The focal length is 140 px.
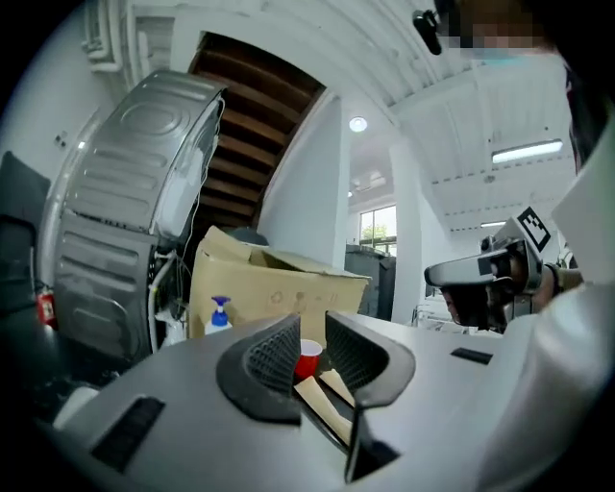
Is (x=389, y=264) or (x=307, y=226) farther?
(x=389, y=264)

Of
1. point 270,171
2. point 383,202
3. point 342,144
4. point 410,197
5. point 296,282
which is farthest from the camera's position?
point 383,202

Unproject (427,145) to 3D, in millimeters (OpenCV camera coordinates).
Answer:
(1697, -1413, 1489)

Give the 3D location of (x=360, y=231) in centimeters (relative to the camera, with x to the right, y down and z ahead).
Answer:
(184.7, -45.7, 494.4)

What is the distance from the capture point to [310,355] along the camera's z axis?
28.3cm

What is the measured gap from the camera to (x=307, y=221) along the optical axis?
102.9 cm

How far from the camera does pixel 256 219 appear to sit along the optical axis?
2.108 m

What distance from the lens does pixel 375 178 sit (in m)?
3.363

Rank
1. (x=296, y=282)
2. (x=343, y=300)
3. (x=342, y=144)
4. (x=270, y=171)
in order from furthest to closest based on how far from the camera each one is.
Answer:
(x=270, y=171)
(x=342, y=144)
(x=343, y=300)
(x=296, y=282)

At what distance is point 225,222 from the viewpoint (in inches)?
77.77

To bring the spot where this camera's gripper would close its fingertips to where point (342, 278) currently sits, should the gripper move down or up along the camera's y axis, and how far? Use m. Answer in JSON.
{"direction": "down", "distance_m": 0.052}

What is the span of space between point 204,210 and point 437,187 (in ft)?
13.535

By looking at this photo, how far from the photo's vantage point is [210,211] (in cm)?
184.5

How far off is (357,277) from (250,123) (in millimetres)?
1673

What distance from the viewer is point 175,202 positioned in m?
0.462

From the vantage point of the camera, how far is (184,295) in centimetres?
71.0

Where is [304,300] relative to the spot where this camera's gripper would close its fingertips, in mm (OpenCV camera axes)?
(-20, 97, 262)

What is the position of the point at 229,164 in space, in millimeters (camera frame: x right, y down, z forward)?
(-932, -933, 1458)

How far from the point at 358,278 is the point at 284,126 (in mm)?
1648

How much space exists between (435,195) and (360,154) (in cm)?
185.3

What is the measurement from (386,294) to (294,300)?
122.5cm

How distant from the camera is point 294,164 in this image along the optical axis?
151.1cm

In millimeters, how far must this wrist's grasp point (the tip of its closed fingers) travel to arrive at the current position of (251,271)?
237

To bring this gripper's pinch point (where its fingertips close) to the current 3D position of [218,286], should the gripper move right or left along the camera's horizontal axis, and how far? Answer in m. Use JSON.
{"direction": "left", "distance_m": 0.198}

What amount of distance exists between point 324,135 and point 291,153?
735 mm

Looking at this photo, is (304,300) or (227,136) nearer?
(304,300)

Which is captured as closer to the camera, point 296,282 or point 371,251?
point 296,282
